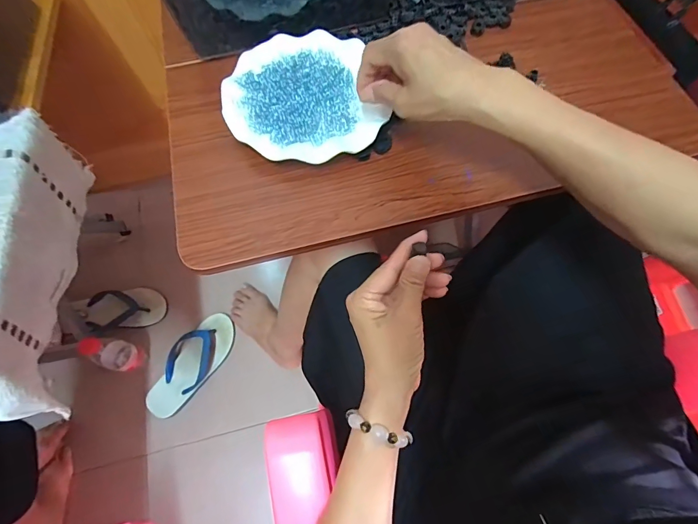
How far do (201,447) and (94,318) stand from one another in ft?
1.265

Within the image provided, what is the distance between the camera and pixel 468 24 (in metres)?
0.468

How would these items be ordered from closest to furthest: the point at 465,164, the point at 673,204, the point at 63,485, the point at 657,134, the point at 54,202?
the point at 673,204, the point at 465,164, the point at 657,134, the point at 54,202, the point at 63,485

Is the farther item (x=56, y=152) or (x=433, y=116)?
(x=56, y=152)

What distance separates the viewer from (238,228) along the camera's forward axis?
0.376m

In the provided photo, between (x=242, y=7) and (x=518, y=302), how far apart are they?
0.468 metres

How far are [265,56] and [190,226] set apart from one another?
0.713ft

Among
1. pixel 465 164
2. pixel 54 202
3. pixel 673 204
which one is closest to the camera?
pixel 673 204

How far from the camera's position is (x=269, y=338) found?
0.783 m

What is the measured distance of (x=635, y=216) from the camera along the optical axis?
29.2cm

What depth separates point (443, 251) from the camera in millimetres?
898

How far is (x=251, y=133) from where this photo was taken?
388mm

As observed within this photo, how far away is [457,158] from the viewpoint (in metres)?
0.393

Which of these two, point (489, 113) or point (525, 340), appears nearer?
point (489, 113)

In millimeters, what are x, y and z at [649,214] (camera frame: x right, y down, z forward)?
(228, -36, 285)

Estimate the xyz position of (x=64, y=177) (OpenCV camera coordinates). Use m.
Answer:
(-0.388, -0.115, 0.510)

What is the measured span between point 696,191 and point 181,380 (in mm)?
837

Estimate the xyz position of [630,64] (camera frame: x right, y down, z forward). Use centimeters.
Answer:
(33.0, -23.1, 43.9)

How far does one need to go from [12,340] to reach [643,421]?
25.99 inches

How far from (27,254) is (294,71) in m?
0.363

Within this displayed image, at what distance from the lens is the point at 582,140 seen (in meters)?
0.284

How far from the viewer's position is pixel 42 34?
507mm

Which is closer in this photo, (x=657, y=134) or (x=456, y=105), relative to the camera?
(x=456, y=105)
